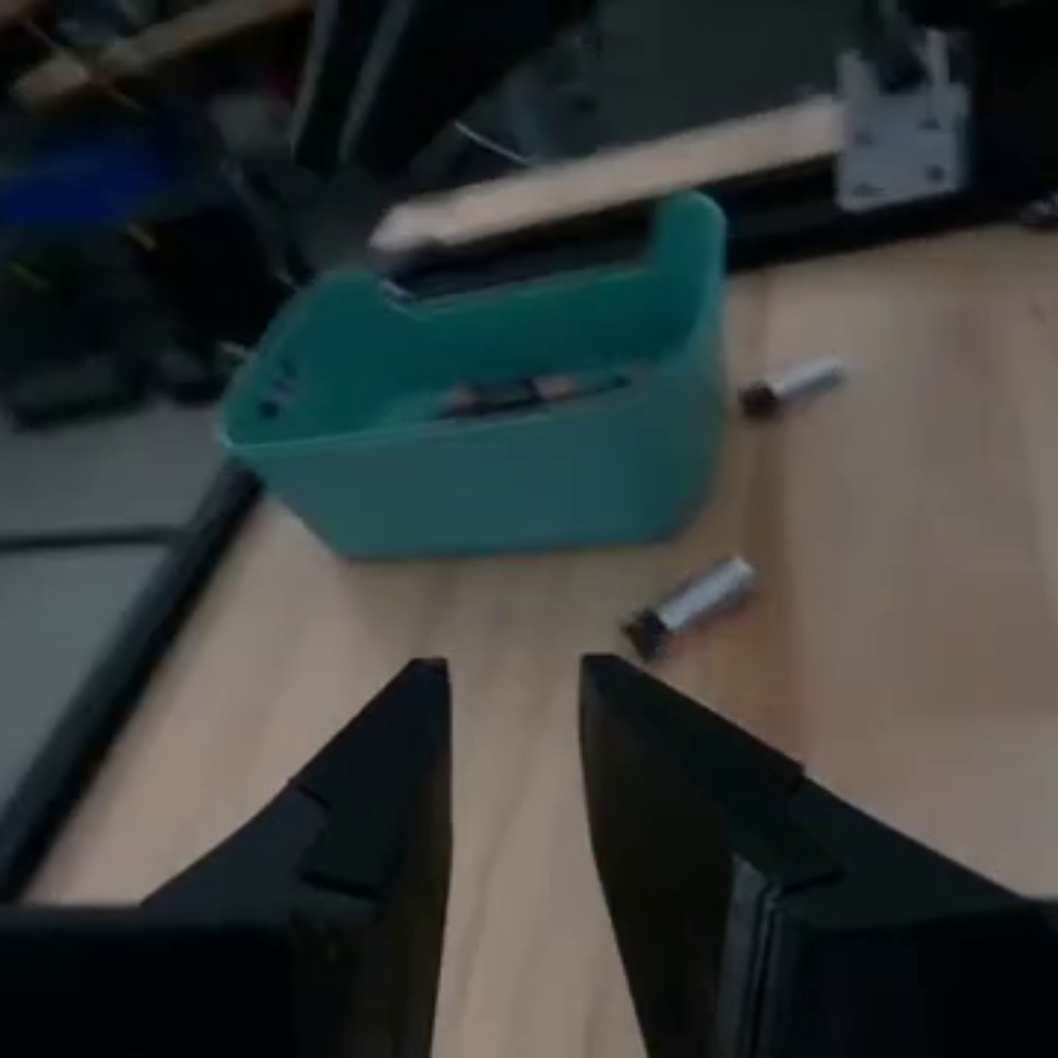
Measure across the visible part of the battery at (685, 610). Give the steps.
Physical size ≈ 4.9 cm
Endpoints: (631, 645), (751, 569)
Size in the image = √((751 - 631)² + (645 - 569)²) = 142 px
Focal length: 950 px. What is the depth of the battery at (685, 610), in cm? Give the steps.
Depth = focal length × physical size / size in the image = 950 × 4.9 / 142 = 32.8 cm
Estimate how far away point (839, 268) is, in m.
0.446
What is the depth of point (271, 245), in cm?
225.4
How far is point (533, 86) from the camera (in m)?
2.569
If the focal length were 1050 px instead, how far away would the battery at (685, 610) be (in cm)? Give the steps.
Depth = focal length × physical size / size in the image = 1050 × 4.9 / 142 = 36.2 cm
